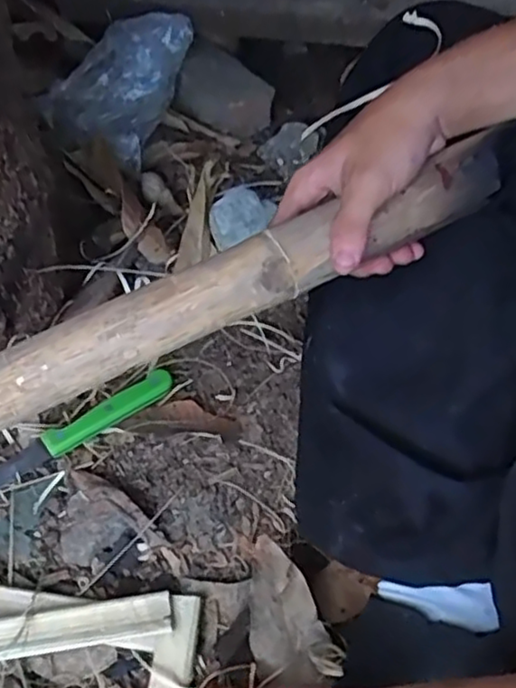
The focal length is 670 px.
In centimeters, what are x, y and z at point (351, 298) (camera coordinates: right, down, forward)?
(6.5, -3.2, 47.8)

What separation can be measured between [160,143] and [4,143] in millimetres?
309

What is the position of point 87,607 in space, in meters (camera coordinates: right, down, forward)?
(-0.121, 0.186, 0.466)

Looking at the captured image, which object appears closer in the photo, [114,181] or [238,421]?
[238,421]

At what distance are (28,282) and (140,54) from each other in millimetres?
330

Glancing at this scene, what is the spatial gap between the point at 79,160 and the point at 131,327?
38.3 cm

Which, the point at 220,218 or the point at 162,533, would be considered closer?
the point at 162,533

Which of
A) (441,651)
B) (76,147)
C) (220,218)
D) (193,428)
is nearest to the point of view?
(441,651)

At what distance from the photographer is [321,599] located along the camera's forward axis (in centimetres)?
48.3

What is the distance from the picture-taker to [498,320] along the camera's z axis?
0.43 metres

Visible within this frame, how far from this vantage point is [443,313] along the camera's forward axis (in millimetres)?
437

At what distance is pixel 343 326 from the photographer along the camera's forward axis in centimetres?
47.5

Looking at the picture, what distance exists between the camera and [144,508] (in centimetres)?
51.6

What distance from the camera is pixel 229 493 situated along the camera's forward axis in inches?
20.89

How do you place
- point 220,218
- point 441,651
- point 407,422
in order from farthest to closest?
point 220,218, point 407,422, point 441,651

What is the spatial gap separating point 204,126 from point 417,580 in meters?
0.53

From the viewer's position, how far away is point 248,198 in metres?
0.66

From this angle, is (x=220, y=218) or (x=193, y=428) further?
(x=220, y=218)

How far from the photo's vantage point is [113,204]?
679mm

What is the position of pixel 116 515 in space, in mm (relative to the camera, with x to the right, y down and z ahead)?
(-109, 131, 507)

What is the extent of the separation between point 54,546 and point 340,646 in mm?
222

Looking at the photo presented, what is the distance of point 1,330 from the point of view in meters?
0.52

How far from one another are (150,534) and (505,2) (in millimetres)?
613
